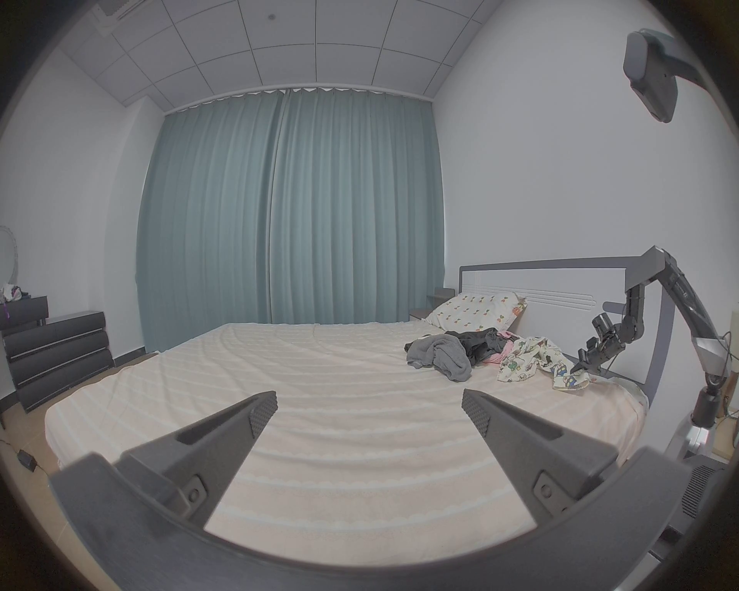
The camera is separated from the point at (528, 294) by 0.89 metres.
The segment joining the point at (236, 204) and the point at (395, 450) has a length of 2.09 metres.
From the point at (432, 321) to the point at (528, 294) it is 0.69 metres.
